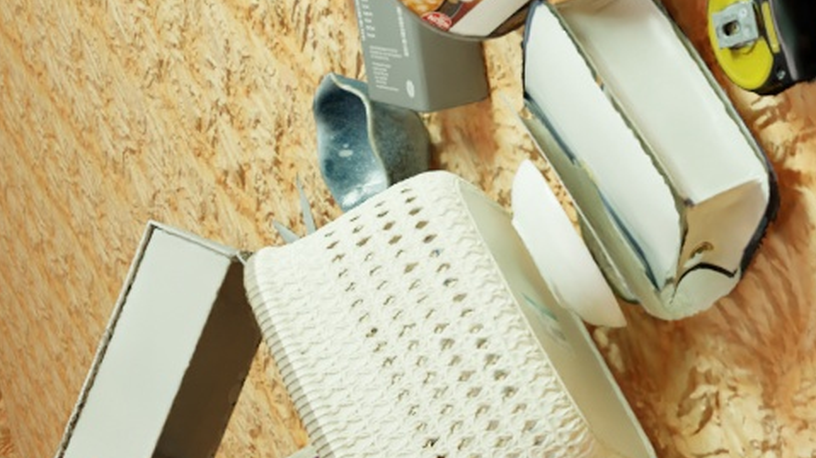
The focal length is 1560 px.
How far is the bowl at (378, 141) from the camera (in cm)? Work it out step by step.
Edges: (346, 77), (346, 211)
Physical size: about 9.1 cm
Size in the image = 211 - 77 = 134 px
Depth = focal length * physical size / size in the image = 1560 * 9.1 / 134 = 105.9 cm
